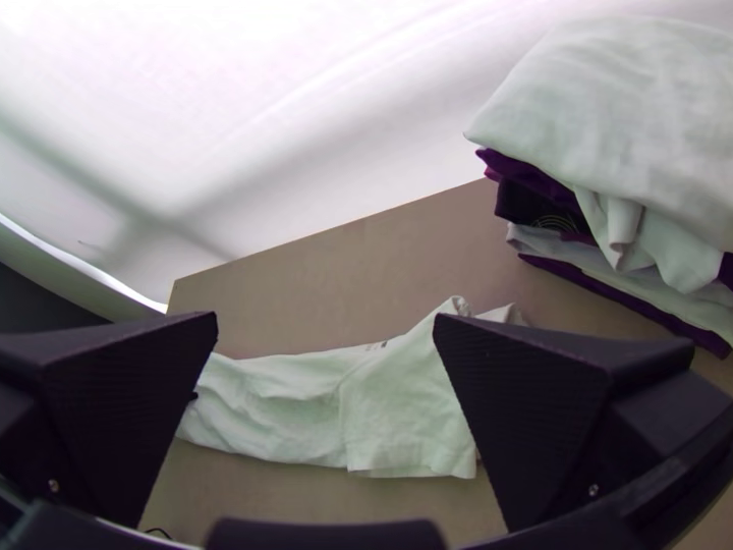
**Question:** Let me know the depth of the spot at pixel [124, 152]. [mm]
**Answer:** 520 mm

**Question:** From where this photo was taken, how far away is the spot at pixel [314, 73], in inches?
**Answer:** 16.6 in

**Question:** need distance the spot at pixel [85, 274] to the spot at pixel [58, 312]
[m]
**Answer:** 0.558 m

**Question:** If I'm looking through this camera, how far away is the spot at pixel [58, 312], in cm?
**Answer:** 120.7 cm

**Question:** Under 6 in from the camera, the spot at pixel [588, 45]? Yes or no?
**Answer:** no

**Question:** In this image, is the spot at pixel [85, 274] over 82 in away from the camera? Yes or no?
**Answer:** no

